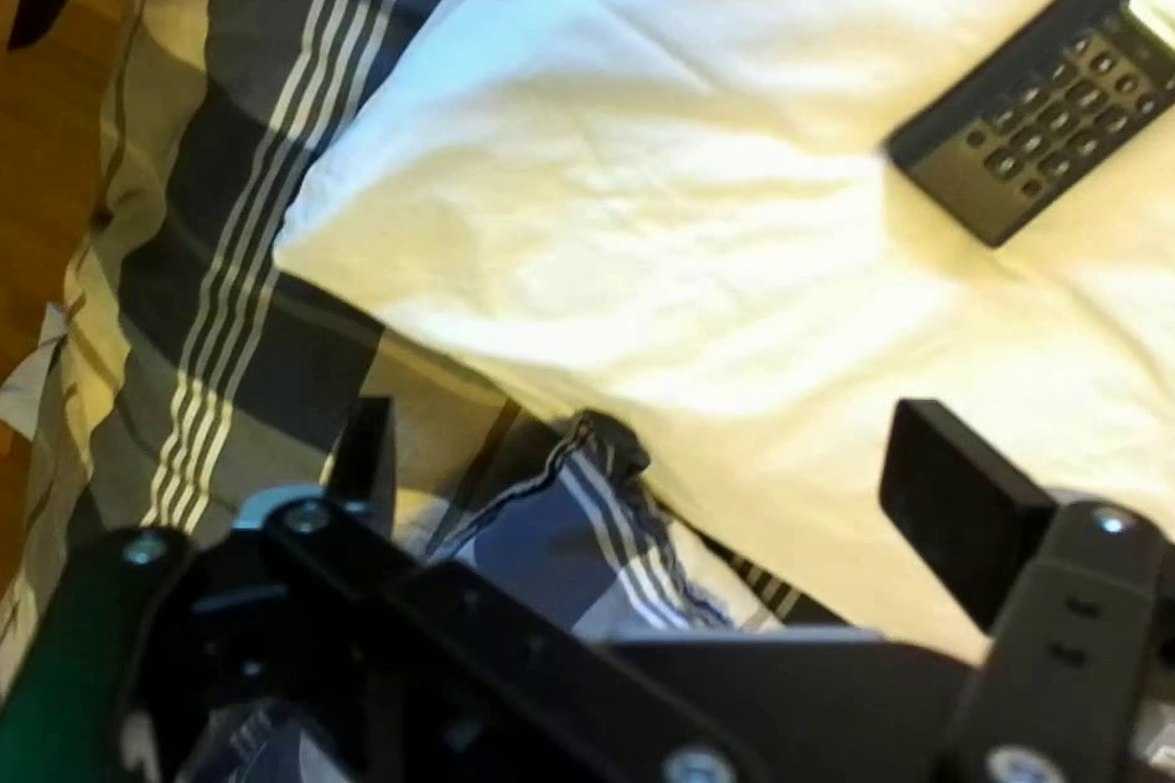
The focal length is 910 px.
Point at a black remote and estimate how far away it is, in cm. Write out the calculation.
Position in the image: (1087, 63)
Opposite edges: (1050, 3), (1152, 121)
Span in pixels = √((1152 - 1050)² + (121 - 3)²) = 156 px
Real span ≈ 5.0 cm
Distance from the camera = focal length · real span / span in pixels = 910 · 5.0 / 156 = 29.2 cm
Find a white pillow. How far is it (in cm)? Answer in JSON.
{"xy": [705, 201], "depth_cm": 34.7}
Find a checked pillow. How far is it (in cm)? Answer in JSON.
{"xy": [553, 542], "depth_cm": 42.4}
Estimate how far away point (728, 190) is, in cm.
34.3
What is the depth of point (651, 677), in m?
0.09
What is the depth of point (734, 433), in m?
0.39
